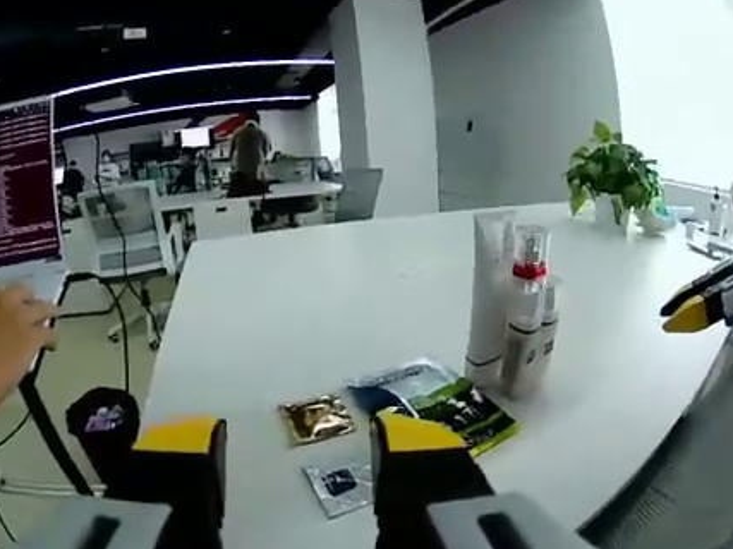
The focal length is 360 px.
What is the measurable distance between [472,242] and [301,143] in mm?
4789

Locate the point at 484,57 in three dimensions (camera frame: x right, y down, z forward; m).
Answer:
(1.325, -2.172, 3.120)

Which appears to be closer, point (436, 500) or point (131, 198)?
point (436, 500)

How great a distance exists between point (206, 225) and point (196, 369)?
2.165 m

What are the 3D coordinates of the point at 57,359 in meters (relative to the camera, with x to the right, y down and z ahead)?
(-1.836, 0.565, 1.565)

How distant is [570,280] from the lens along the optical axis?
664 millimetres

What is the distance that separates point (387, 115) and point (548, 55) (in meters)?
1.620

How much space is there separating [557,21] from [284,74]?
405.2cm

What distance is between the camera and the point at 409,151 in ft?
10.370

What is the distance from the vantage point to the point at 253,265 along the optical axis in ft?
2.752

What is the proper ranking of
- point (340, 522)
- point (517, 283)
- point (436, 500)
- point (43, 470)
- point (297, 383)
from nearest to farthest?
1. point (436, 500)
2. point (340, 522)
3. point (517, 283)
4. point (297, 383)
5. point (43, 470)

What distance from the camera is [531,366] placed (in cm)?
33.6

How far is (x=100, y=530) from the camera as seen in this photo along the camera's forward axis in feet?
0.136

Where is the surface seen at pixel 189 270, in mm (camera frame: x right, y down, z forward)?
(-425, -7, 802)

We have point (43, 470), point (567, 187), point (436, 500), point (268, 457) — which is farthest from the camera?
point (567, 187)

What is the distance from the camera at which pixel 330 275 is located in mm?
751

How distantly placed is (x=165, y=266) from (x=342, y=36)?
2.768m

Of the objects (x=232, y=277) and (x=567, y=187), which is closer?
(x=232, y=277)

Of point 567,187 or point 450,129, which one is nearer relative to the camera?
point 567,187

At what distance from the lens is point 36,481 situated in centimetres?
76.3

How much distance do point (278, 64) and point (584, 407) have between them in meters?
5.360

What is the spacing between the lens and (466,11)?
3.154 meters

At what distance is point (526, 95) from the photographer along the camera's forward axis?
2.801m
